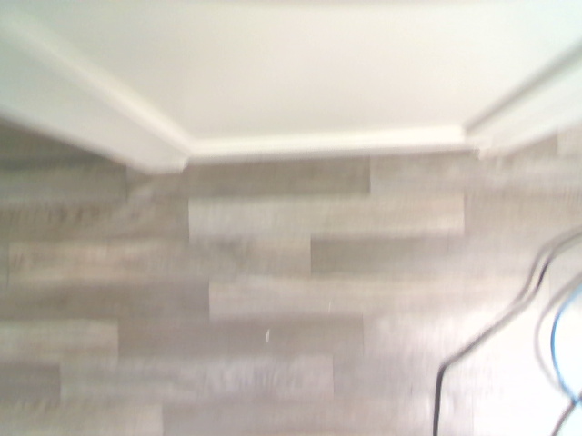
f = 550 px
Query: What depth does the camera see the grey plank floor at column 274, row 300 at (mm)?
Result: 880 mm
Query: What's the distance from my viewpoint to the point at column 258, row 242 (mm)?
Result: 881 mm
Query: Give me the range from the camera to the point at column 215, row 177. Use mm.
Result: 883 mm
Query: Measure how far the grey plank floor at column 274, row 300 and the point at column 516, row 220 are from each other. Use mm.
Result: 400 mm
